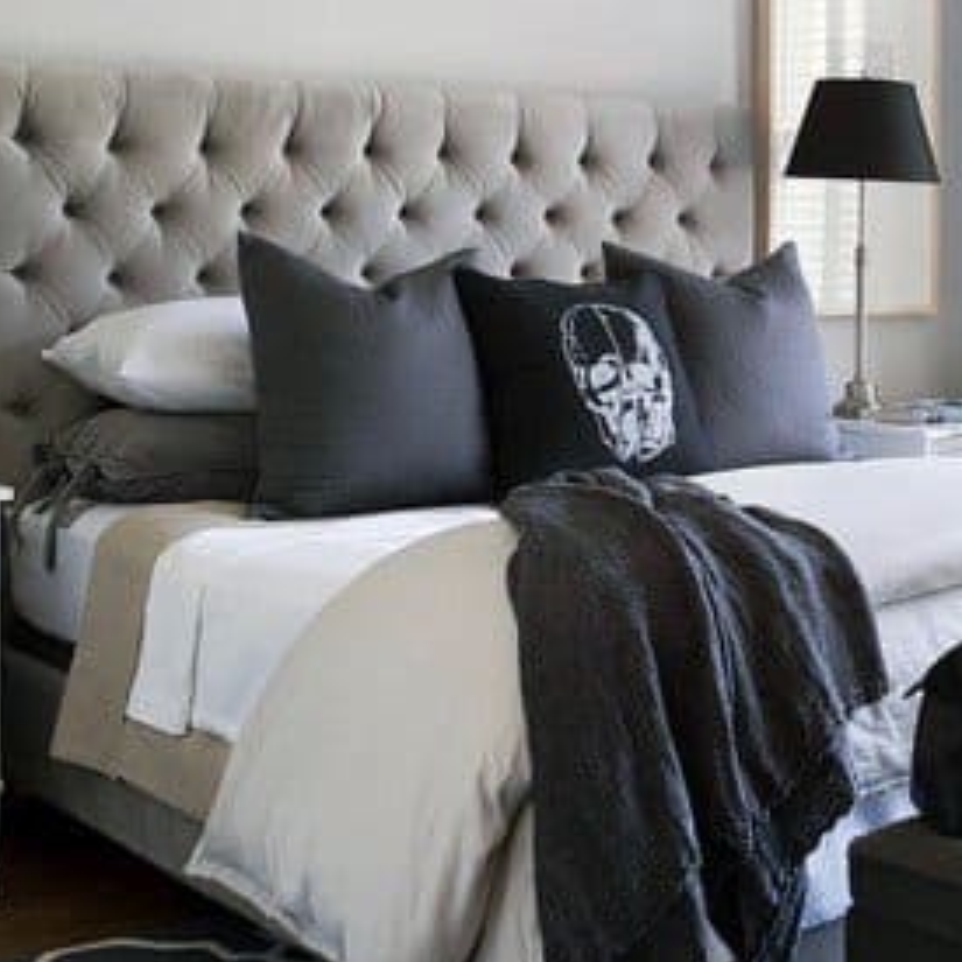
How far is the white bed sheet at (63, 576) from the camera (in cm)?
386.5
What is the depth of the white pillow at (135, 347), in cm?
402.7
